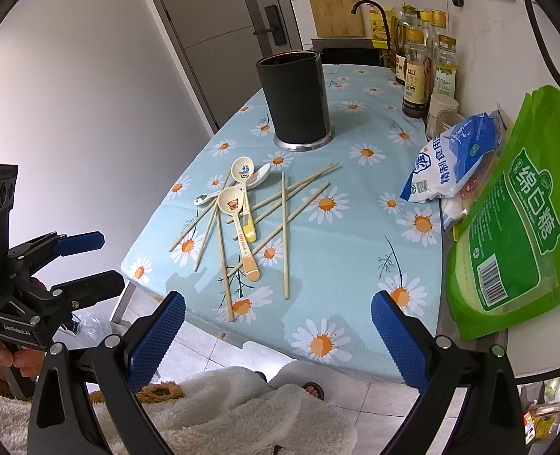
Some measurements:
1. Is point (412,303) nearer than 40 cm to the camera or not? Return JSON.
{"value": true}
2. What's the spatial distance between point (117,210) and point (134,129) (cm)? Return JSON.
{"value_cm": 54.3}
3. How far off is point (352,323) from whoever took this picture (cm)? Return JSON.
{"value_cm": 21.5}
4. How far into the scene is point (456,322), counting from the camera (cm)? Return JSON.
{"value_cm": 17.8}
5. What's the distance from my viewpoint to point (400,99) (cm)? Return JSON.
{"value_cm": 45.6}
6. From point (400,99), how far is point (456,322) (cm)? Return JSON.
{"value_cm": 52.0}
